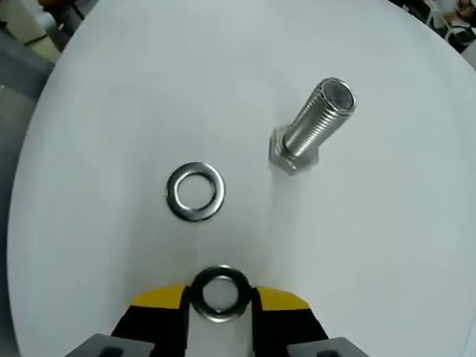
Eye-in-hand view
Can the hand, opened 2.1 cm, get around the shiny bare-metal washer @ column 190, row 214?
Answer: no
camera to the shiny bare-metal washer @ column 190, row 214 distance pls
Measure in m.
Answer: about 0.130 m
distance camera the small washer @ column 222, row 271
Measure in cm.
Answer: about 12.3 cm
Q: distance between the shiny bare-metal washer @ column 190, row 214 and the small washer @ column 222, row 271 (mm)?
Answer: about 39 mm
